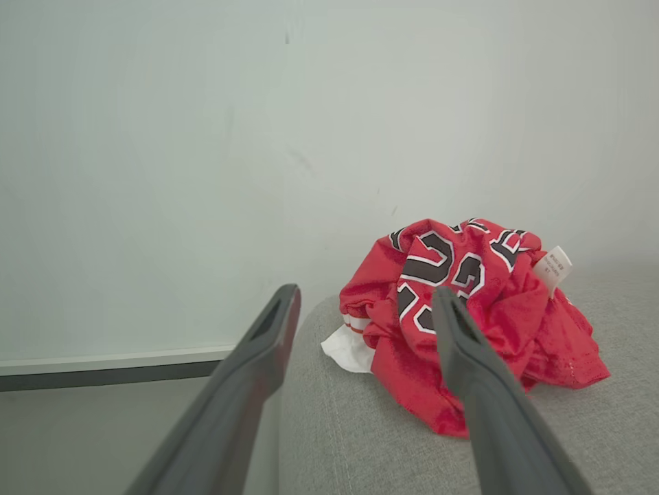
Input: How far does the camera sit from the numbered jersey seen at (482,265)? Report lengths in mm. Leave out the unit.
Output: 214
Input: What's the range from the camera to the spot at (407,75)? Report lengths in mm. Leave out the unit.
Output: 514
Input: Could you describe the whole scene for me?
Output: A crumpled red garment with bold black characters outlined in white lies on a grey, rounded surface. Behind it is a plain pale wall with a few faint marks and a dark strip along its base. Two grey gripper fingers reach in from the bottom of the view.
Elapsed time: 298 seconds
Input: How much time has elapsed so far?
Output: The elapsed time is 298 seconds.
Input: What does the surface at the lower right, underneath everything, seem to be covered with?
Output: Grey woven fabric
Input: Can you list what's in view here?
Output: A crumpled red garment with black and white lettering, a grey padded surface, a pale wall, and two gripper fingers.
